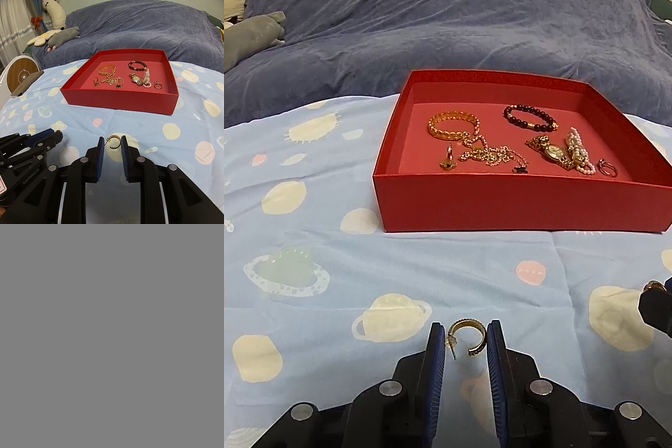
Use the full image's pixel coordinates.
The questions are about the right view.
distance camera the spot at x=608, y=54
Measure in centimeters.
80.1 cm

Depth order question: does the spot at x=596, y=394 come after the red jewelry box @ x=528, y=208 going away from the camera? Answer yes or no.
No

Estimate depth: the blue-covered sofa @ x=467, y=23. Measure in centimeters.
91.0 cm

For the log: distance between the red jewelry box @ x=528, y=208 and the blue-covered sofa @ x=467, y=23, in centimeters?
103.6 cm

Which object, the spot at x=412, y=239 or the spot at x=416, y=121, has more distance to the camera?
The spot at x=416, y=121

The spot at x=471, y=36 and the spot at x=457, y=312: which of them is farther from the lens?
The spot at x=471, y=36

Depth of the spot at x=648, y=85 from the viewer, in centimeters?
73.7 cm

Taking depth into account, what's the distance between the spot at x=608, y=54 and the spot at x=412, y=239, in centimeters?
104.5 cm

